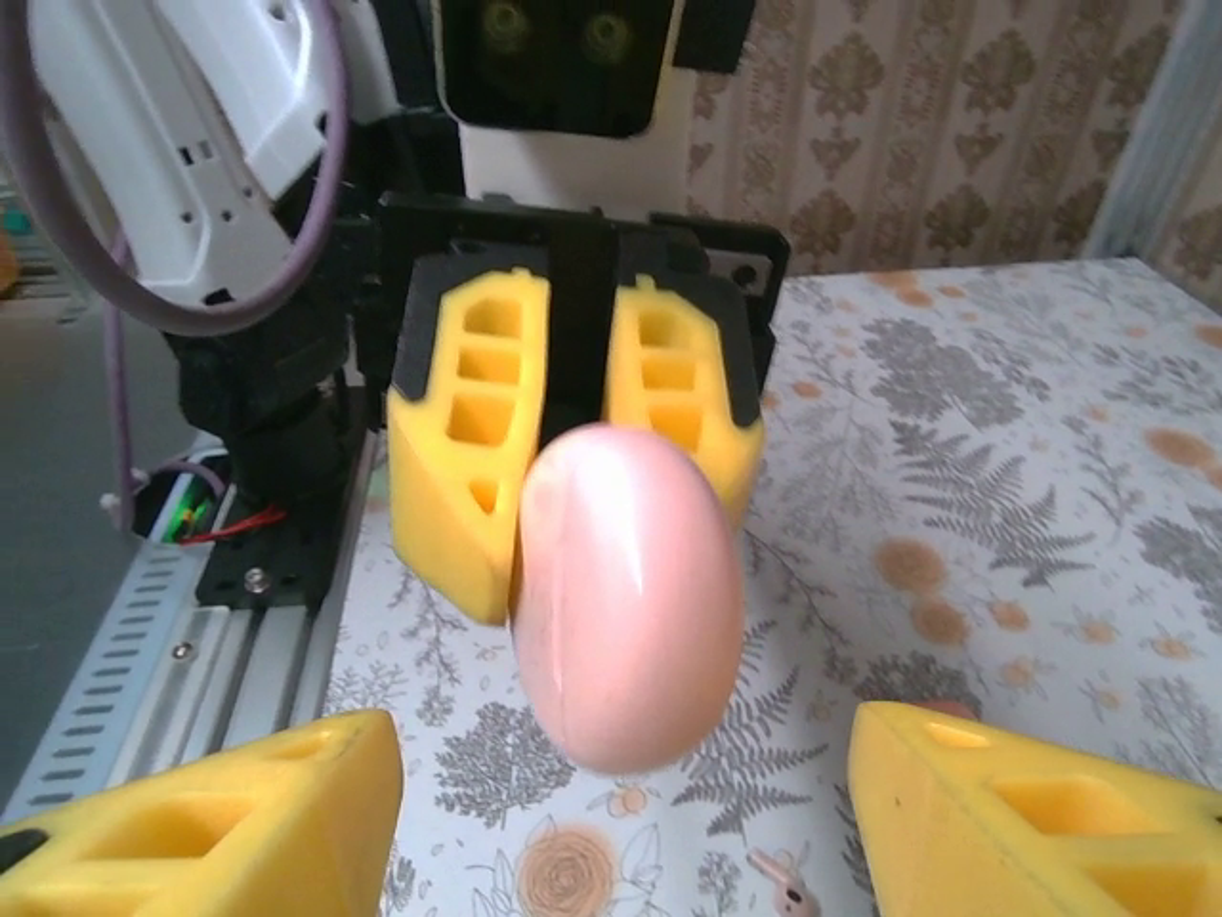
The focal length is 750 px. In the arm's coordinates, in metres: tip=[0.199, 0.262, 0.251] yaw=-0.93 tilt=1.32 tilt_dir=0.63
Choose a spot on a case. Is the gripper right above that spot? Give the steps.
Case: pixel (627, 593)
Going straight down, the gripper lands at: (626, 742)
Gap right in the image ≈ 0.000 m
Gap up in the image ≈ 0.012 m
Image right, in the arm's axes = (cos(yaw), sin(yaw)) = (cos(-0.93), sin(-0.93)) = (0.598, -0.802)
Image up, in the arm's axes = (-sin(yaw), cos(yaw)) = (0.802, 0.598)
Move = gap right × image right + gap up × image up = 0.000 × (0.598, -0.802) + 0.012 × (0.802, 0.598) = (0.010, 0.007) m
New position = tip + move = (0.199, 0.262) + (0.010, 0.007) = (0.209, 0.269) m
Distance to move = √(0.010² + 0.007²) = 0.012 m
Lined up (within 0.02 m)? 0.012 < 0.02, so yes
